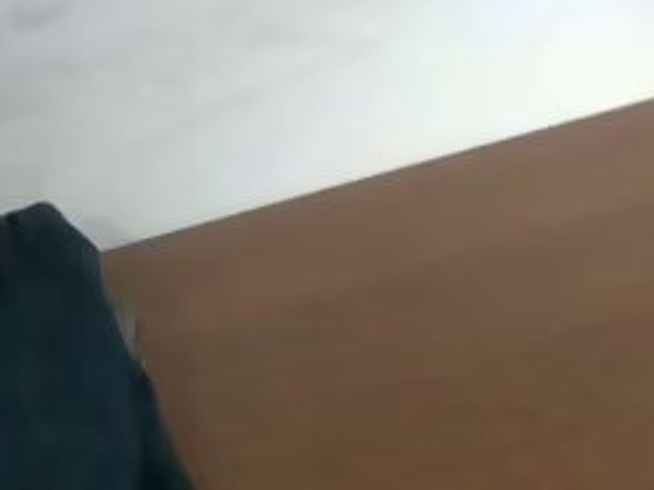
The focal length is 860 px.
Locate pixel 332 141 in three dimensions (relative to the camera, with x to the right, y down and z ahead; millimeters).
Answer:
(2, -74, 629)

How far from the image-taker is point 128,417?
0.360 meters

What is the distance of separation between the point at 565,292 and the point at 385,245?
12.3 cm

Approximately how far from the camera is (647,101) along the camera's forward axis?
2.167ft

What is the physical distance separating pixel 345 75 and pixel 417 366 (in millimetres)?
262

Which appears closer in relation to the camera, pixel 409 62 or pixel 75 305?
pixel 75 305

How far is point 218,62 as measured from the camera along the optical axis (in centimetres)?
58.8

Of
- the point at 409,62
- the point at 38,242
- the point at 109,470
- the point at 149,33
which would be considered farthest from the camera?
the point at 409,62

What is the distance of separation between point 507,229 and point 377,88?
0.156 metres

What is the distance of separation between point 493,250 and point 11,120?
327 mm

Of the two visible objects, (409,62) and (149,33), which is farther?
(409,62)

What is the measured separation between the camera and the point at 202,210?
2.059ft

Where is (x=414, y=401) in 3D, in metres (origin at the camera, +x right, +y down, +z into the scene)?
(0.039, 0.072, 0.397)

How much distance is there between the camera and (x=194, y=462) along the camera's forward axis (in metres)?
0.385

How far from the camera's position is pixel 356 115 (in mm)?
624

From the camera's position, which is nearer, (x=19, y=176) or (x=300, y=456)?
(x=300, y=456)

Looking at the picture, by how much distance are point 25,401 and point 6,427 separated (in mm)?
17

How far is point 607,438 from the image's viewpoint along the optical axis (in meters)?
0.353

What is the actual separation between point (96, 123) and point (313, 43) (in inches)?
6.23

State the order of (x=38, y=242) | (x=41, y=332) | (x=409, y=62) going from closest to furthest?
1. (x=41, y=332)
2. (x=38, y=242)
3. (x=409, y=62)

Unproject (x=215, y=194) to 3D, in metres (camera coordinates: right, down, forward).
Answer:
(-0.082, -0.036, 0.625)

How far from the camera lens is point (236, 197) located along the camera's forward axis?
630 mm

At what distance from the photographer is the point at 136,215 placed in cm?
61.8
